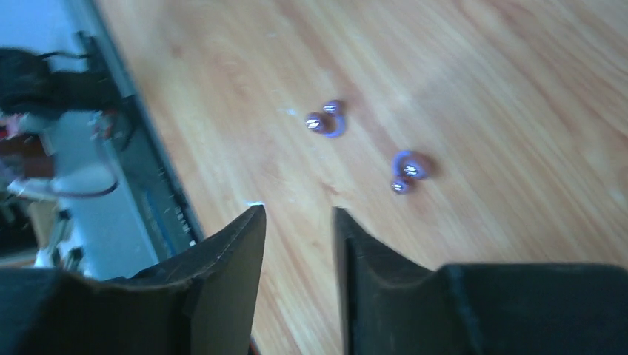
| the point at (287, 63) camera depth | 27.1 cm |
| camera-to-point at (545, 256) distance | 17.2 cm |
| the point at (326, 32)–the point at (278, 20) distance | 5.5 cm |
